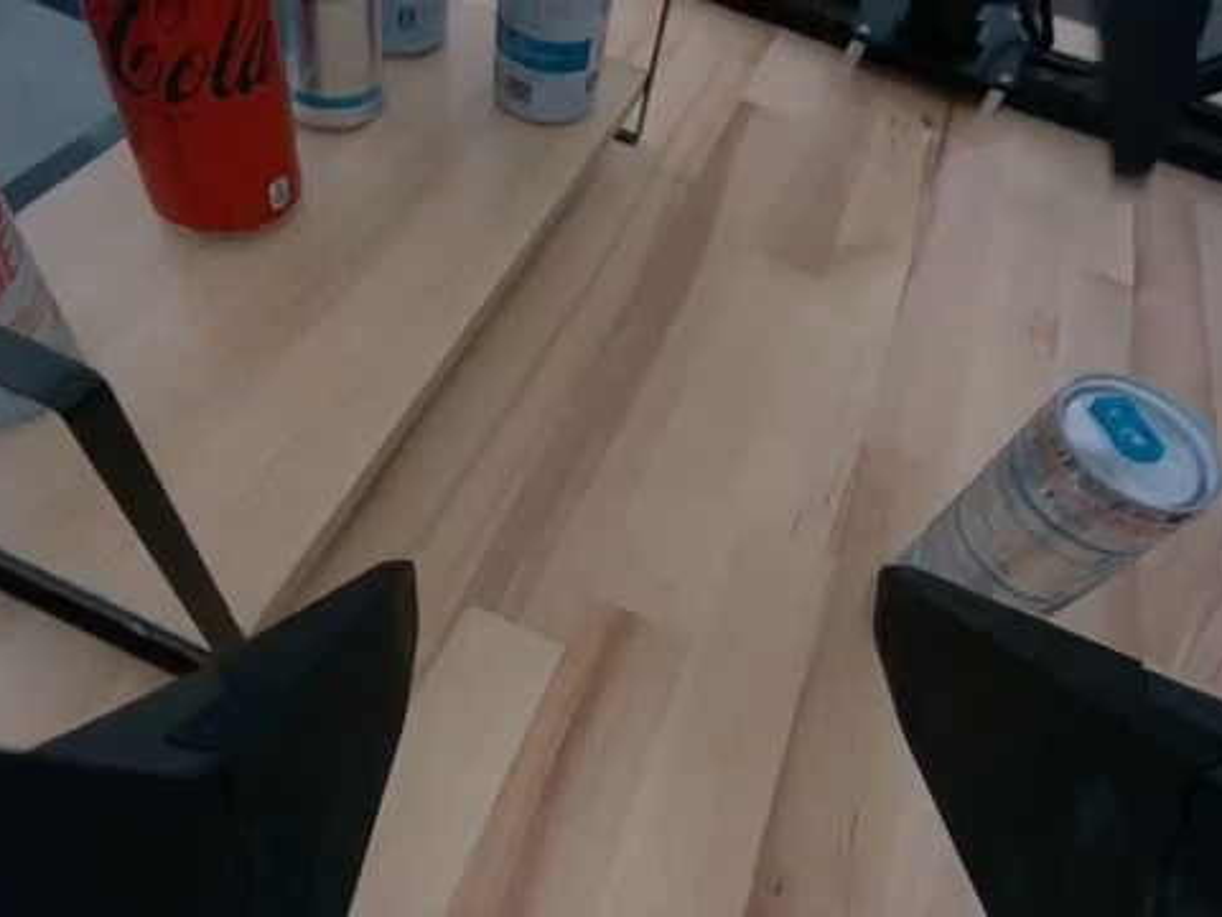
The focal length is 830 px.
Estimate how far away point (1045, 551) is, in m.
0.259
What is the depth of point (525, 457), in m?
0.375
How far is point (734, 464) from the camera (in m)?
0.390
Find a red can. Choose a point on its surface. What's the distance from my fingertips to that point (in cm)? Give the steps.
Where the fingertips would meet: pixel (668, 611), depth ≈ 11.0 cm
Red can: pixel (187, 49), depth ≈ 28.9 cm
Ahead = object depth - fingertip depth = 28.9 - 11.0 = 17.9 cm
Right of the fingertips ≈ -15.3 cm
Down from the fingertips ≈ -16.6 cm
Distance = √(ahead² + right² + down²) = √(17.9² + (-15.3)² + (-16.6)²) = 28.8 cm
